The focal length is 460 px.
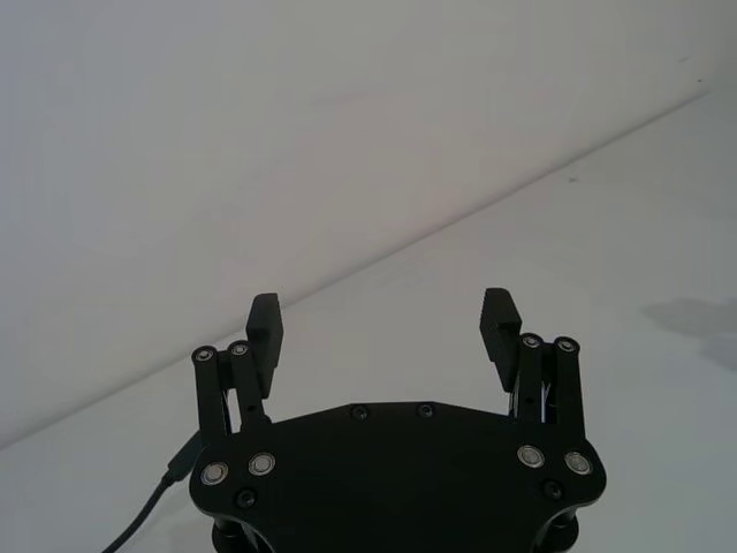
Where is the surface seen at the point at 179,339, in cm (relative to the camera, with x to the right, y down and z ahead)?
(-17.7, 6.4, 41.8)

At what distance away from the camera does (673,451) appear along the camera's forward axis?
0.273 meters

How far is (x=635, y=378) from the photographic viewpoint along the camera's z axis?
1.025 ft

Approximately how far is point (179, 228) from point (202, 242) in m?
0.022

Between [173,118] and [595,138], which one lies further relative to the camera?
[595,138]

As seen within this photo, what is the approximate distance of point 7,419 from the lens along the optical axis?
0.385m

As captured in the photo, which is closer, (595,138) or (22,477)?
(22,477)

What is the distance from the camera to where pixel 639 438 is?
28.3 centimetres

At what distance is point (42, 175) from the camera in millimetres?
312

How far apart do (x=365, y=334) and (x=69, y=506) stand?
0.886 ft

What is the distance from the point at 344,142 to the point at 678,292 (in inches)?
11.89

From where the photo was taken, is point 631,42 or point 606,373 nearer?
point 606,373

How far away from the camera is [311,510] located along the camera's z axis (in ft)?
0.301

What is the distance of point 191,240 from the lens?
377 mm

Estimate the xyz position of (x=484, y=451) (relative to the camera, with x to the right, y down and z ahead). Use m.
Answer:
(0.026, 0.041, 0.103)

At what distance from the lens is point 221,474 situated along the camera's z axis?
99mm

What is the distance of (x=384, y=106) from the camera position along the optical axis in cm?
41.2

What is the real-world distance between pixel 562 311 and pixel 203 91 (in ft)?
1.092

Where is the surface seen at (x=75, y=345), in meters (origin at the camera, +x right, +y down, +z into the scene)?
(-0.247, 0.063, 0.377)

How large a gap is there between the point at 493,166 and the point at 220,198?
11.56 inches

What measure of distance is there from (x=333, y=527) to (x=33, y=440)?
45.0 cm
